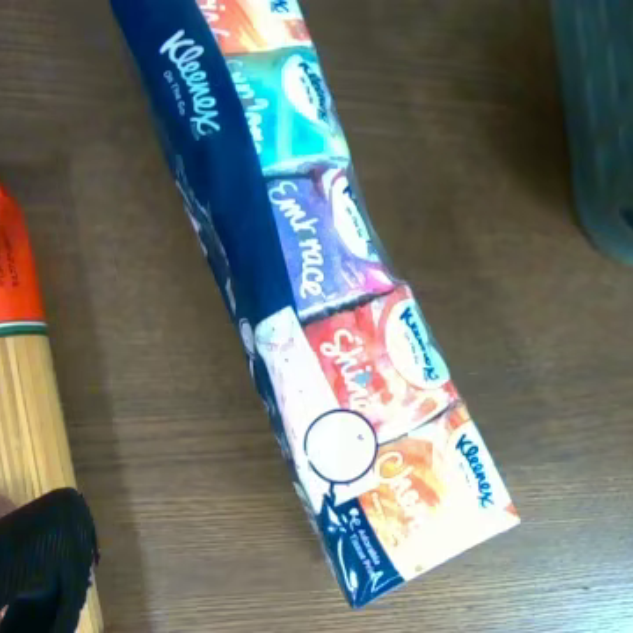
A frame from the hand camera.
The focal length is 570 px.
Robot, is the long Kleenex tissue pack under 2 inches from your finger tips?
No
